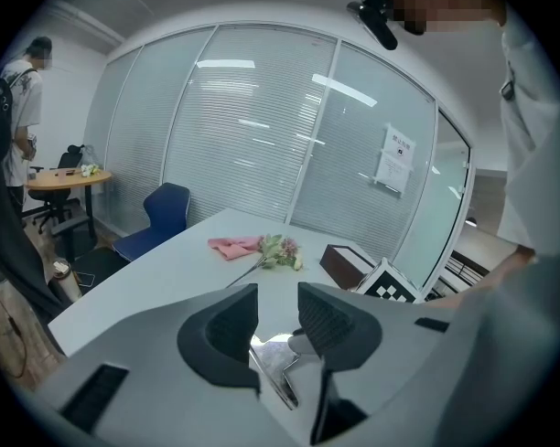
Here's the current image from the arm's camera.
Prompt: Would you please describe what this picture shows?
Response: A wide-angle view from a gripper shows a white table with flowers, a pink cloth and a few other items in an office-like room with glass partitions, with people at the sides.

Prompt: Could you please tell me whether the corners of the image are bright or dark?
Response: The corners of the image are dark, as is common with a wide fisheye view.

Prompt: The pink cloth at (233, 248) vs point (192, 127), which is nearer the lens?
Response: the pink cloth at (233, 248)

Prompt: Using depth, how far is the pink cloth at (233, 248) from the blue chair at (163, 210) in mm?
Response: approximately 808 millimeters

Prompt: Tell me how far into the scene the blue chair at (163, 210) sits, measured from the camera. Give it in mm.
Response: approximately 840 millimeters

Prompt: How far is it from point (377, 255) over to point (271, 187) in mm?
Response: approximately 1098 millimeters

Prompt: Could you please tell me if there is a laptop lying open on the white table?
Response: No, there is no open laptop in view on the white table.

